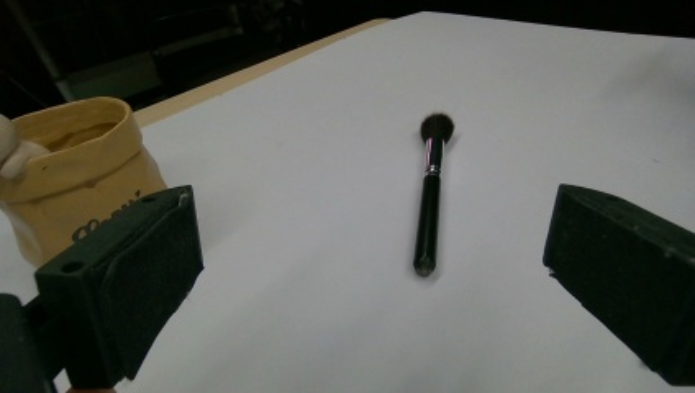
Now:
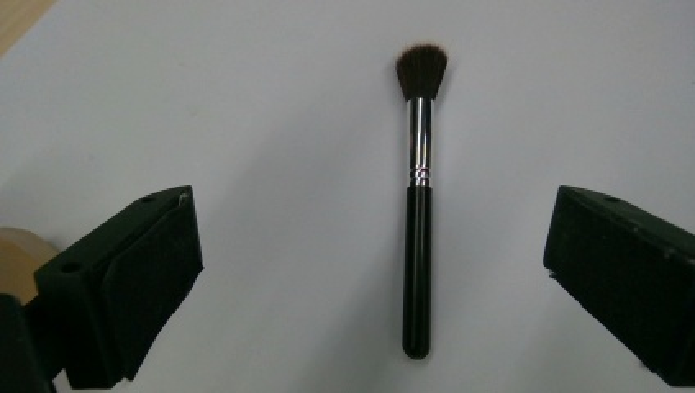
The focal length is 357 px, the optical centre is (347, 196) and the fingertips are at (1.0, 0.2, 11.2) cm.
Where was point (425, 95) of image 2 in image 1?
[438, 136]
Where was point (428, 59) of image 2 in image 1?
[442, 119]
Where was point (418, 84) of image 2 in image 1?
[434, 130]
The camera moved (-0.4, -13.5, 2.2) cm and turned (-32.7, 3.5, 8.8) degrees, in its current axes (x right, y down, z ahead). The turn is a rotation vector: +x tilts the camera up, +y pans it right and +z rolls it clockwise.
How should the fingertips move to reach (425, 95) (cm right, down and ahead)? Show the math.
Same point in image 1: (438, 136)
Lens distortion: small
Corrected for the turn = (438, 136) rotated by (32.7, -3.5, -8.8) degrees = (409, -143)
Parallax in y = -143 − 95 = -238 px
Pixels from centre = -143 − 196 = -339 px
Depth = (focal length × move down − pixels from centre × move ahead) / parallax = (357 × (-13.5) − (-339) × 2.2) / (-238) = (-4819.5 − (-745.8)) / (-238) = -4073.7 / (-238) = 17.1 cm
Right of the camera = (x − centre x) × depth / focal length = (425 − 347) × 17.1 / 357 = 3.7 cm
Down from the camera = (y − centre y) × depth / focal length = (95 − 196) × 17.1 / 357 = -4.8 cm
From the fingertips = (right, down, depth) − fingertips = (3.7, -4.8, 17.1) − (1.0, 0.2, 11.2) = (2.7, -5.0, 5.9) cm
Would closing now pinch that exact spot? no
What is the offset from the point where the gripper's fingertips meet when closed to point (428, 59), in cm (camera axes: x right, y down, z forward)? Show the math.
Same point in image 1: (442, 119)
Lens distortion: small
Corrected for the turn = (442, 119) rotated by (32.7, -3.5, -8.8) degrees = (413, -175)
Parallax in y = -175 − 59 = -234 px
Pixels from centre = -175 − 196 = -371 px
Depth = (focal length × move down − pixels from centre × move ahead) / parallax = (357 × (-13.5) − (-371) × 2.2) / (-234) = (-4819.5 − (-816.2)) / (-234) = -4003.3 / (-234) = 17.1 cm
Right of the camera = (x − centre x) × depth / focal length = (428 − 347) × 17.1 / 357 = 3.9 cm
Down from the camera = (y − centre y) × depth / focal length = (59 − 196) × 17.1 / 357 = -6.6 cm
From the fingertips = (right, down, depth) − fingertips = (3.9, -6.6, 17.1) − (1.0, 0.2, 11.2) = (2.9, -6.8, 5.9) cm
Would closing now pinch that exact spot? no
